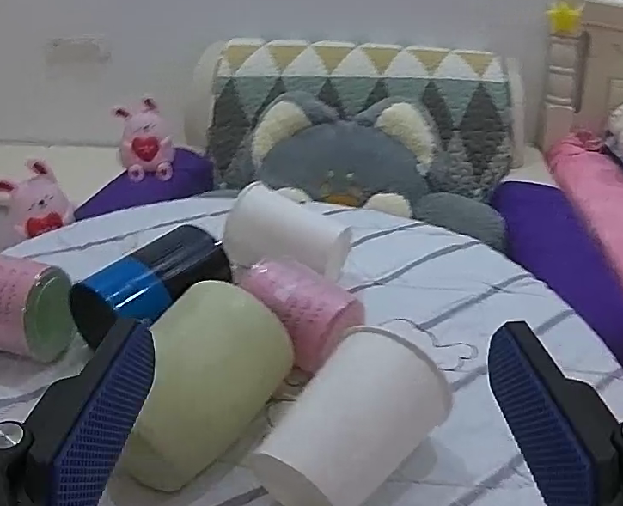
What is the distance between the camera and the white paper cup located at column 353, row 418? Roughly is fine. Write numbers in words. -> Twenty-three centimetres.
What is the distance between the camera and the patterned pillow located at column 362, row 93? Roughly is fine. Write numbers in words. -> One hundred five centimetres.
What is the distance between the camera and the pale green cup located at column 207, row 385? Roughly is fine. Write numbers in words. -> Twenty-five centimetres.
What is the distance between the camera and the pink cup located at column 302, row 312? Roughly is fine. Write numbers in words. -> Thirty-one centimetres.
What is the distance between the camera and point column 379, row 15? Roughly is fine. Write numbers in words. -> One hundred thirteen centimetres.
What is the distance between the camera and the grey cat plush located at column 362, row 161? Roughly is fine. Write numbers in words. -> Ninety-six centimetres.
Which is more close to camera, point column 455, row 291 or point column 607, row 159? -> Point column 455, row 291.
